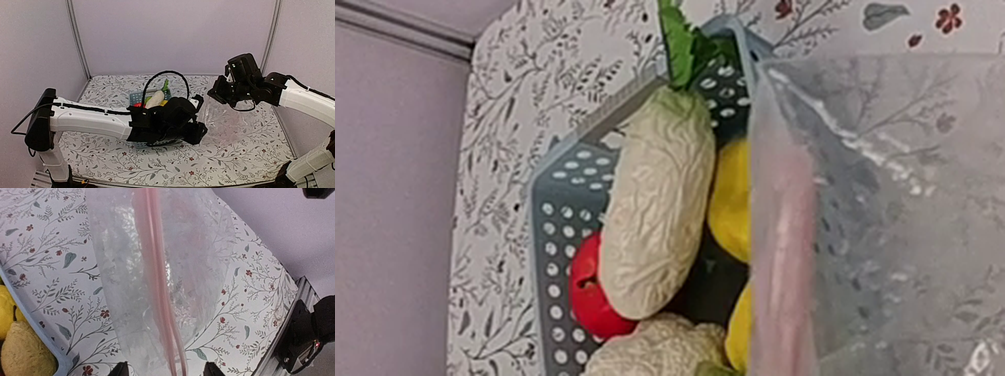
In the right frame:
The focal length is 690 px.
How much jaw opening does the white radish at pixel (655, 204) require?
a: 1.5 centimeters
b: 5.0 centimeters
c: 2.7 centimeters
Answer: b
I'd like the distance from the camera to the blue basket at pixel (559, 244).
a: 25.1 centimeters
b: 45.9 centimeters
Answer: b
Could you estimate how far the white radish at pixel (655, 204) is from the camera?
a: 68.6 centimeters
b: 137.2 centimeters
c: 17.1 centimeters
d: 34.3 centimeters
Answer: d
